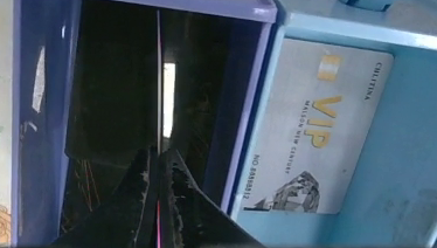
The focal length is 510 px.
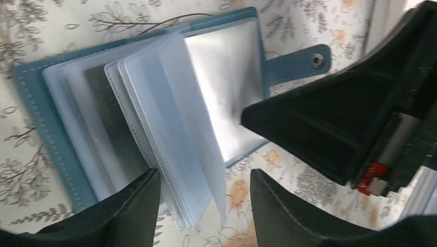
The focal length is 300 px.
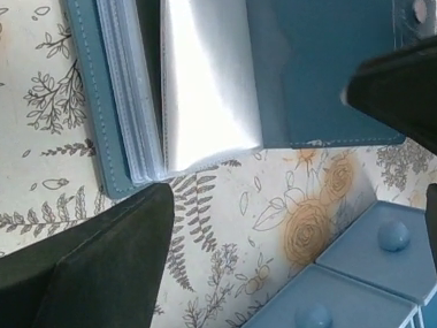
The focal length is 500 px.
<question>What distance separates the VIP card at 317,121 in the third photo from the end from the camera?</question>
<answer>23.6 cm</answer>
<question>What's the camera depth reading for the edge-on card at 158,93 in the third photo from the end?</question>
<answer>19.8 cm</answer>
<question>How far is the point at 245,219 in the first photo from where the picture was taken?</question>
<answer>26.0 cm</answer>
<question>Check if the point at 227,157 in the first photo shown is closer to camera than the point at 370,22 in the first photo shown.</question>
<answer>No</answer>
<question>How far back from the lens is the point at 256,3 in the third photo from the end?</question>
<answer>14.1 cm</answer>
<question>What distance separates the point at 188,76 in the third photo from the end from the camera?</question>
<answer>20.0 cm</answer>
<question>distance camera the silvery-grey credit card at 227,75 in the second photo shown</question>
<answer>20.4 cm</answer>
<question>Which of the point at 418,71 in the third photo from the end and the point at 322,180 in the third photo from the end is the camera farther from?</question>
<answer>The point at 322,180 in the third photo from the end</answer>
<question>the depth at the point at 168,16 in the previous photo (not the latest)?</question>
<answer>18.0 cm</answer>
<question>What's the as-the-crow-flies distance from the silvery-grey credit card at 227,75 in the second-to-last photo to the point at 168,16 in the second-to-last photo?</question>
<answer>5.4 cm</answer>
